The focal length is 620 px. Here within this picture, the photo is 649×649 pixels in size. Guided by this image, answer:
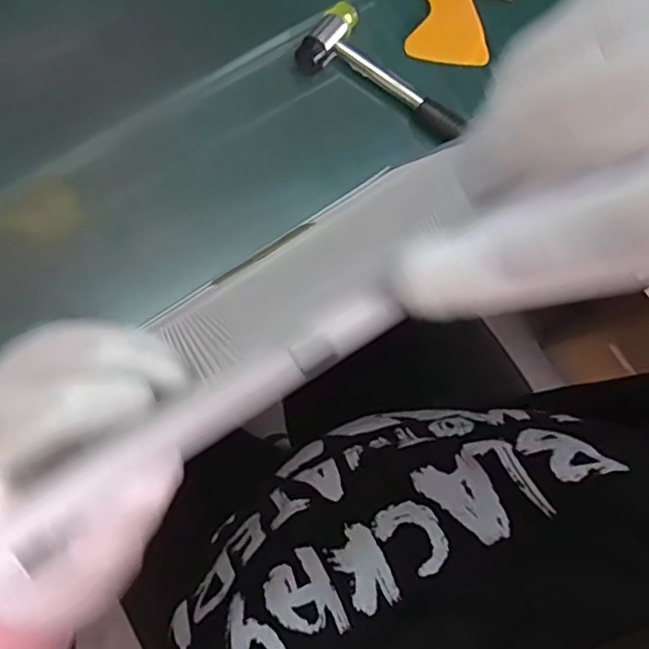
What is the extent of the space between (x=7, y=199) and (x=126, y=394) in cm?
84.2

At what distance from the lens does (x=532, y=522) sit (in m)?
0.279

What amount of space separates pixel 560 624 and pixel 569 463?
6.2cm

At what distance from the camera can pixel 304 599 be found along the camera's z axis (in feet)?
0.895

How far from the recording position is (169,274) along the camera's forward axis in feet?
3.438

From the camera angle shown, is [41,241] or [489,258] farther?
[41,241]

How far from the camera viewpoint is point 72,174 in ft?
3.013

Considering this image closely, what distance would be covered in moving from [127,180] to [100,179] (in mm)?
43

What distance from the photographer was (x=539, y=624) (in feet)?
0.857

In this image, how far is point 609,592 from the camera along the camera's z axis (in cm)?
25.5

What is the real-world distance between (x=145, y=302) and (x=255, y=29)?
497 mm

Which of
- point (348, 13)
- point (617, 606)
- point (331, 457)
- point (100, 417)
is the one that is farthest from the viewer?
point (348, 13)

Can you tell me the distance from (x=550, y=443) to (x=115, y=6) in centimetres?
74.4

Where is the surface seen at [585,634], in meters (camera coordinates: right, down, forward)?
(0.097, 0.117, 0.253)

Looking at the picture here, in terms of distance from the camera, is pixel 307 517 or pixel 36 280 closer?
pixel 307 517

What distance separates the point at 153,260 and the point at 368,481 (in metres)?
0.792

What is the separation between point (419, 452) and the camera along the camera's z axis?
314 millimetres

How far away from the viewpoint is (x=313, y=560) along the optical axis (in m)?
0.288

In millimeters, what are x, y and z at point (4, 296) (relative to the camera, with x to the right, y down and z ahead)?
(-493, -43, 901)

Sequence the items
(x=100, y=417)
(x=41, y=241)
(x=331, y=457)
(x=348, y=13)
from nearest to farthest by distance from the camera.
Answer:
(x=100, y=417) < (x=331, y=457) < (x=348, y=13) < (x=41, y=241)

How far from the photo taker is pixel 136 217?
97.0cm

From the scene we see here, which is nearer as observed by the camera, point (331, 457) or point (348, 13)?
point (331, 457)

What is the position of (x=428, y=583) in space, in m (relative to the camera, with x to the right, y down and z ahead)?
(0.043, 0.112, 0.282)
